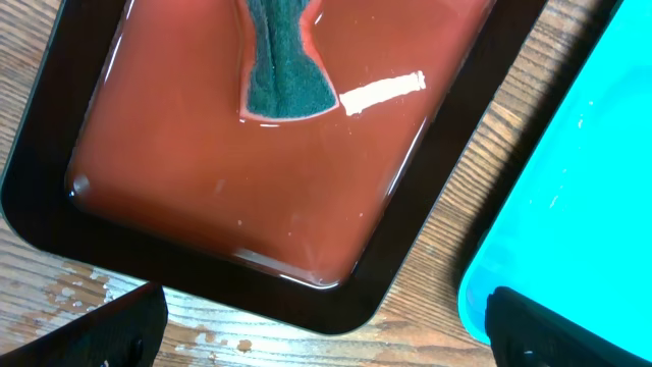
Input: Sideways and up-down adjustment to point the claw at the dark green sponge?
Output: Left: 1.7 centimetres and up: 4.2 centimetres.
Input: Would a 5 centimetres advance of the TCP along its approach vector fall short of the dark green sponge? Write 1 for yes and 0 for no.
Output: 1
